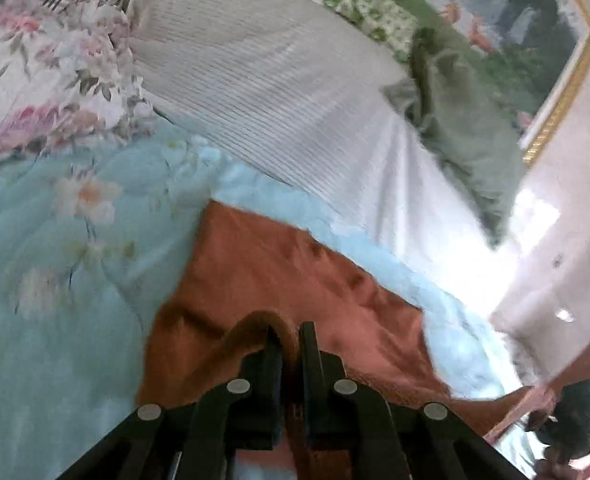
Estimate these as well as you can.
Query: Find a white ribbed pillow. Give the pixel, then the depth in m. If it isn't there, say null.
Result: [259, 59], 0.451 metres
Query: What distance is the surface at [40, 223] from the camera at (m)?
Result: 0.214 metres
